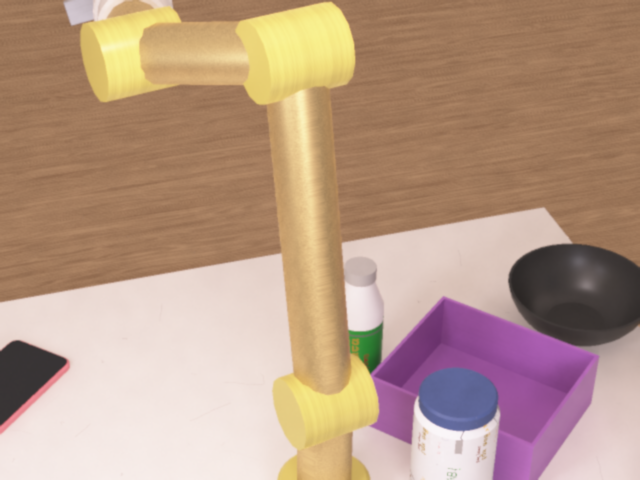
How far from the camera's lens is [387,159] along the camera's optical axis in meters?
3.258

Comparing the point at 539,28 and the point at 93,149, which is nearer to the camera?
the point at 93,149

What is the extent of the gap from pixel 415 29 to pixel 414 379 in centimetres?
264.1

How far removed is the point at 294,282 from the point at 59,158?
7.593ft

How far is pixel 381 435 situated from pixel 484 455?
0.158 meters

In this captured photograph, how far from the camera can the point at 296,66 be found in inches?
36.95

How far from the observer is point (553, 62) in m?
3.677

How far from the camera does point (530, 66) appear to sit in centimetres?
365.7

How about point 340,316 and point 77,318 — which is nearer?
point 340,316

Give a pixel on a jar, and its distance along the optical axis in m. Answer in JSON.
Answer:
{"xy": [455, 427], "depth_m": 1.088}

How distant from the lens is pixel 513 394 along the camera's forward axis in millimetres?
1292

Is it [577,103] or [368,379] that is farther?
[577,103]

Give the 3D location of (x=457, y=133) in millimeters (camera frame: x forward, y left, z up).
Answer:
(3362, -349, 270)

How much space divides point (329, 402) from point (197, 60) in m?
0.296

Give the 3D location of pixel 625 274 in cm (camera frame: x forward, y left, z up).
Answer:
(139.8, -32.2, -3.6)

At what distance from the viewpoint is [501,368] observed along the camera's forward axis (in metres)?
1.323

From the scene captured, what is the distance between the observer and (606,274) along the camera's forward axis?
141.1cm

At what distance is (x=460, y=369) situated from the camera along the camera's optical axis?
1133 mm
